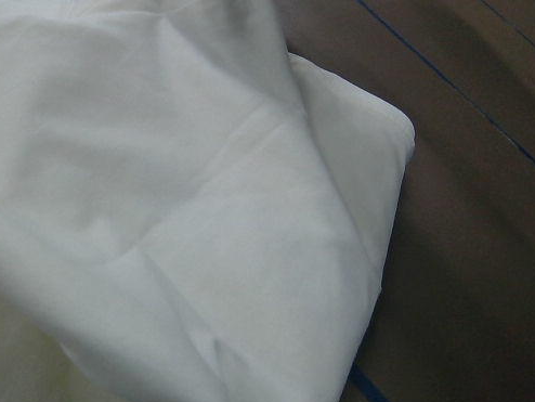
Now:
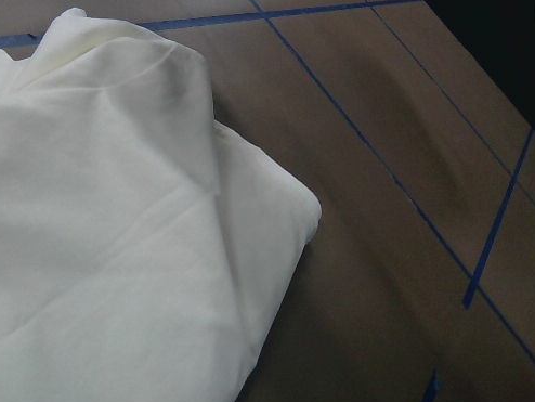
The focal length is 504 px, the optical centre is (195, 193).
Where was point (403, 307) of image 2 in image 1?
[525, 251]
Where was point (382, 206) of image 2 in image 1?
[480, 146]
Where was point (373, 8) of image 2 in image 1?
out of view
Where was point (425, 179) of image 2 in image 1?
[519, 118]
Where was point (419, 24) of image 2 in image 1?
out of view
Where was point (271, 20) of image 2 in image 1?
out of view
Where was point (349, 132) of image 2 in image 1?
[428, 73]
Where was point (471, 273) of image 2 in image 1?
out of view
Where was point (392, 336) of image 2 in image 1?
[520, 282]
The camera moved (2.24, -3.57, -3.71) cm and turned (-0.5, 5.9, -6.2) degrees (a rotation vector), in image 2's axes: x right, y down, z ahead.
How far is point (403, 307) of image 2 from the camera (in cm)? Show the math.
Same point in image 1: (525, 251)
Lens distortion: small
Corrected for the turn = (525, 251) rotated by (0.5, -5.9, 6.2) degrees = (448, 274)
Shift in x = 448 - 403 = 45 px
Pixels from centre = 448 - 195 = 253 px
Depth = (focal length * move right - pixels from centre * move ahead) / shift = (504 * 2.24 - 253 * (-3.71)) / 45 = (1128.96 - (-938.63)) / 45 = 2067.59 / 45 = 45.9 cm
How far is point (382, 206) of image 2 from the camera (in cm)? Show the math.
Same point in image 1: (480, 146)
Lens distortion: small
Corrected for the turn = (480, 146) rotated by (0.5, -5.9, 6.2) degrees = (419, 171)
Shift in x = 419 - 382 = 37 px
Pixels from centre = 419 - 195 = 224 px
Depth = (focal length * move right - pixels from centre * move ahead) / shift = (504 * 2.24 - 224 * (-3.71)) / 37 = (1128.96 - (-831.04)) / 37 = 1960 / 37 = 53.0 cm
